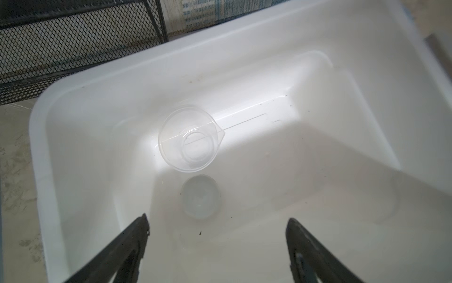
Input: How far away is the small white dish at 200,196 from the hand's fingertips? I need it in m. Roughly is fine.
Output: About 0.17 meters.
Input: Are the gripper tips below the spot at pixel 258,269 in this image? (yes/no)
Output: No.
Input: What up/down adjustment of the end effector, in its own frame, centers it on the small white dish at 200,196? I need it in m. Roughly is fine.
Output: Down: 0.11 meters.
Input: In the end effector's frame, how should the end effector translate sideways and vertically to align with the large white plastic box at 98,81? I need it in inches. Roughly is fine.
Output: Left: 4 inches, up: 3 inches.
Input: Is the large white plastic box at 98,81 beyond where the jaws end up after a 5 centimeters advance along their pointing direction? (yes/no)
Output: Yes.
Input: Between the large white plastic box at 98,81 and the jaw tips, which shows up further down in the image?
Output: The jaw tips.
